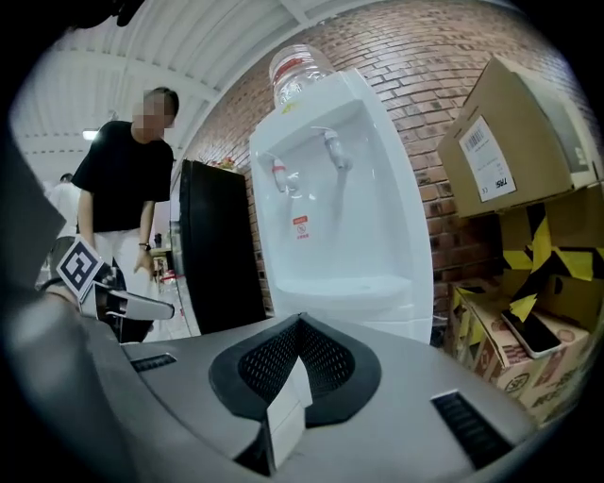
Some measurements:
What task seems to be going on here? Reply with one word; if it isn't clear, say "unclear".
Unclear
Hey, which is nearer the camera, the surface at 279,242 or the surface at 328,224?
the surface at 328,224
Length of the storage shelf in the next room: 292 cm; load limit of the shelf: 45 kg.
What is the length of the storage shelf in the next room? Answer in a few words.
292 cm
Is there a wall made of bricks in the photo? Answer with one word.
Yes
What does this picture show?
A fisheye view from a gripper shows a white appliance with two taps against a brick wall, with a person in a black shirt on the left and cardboard boxes on the right.
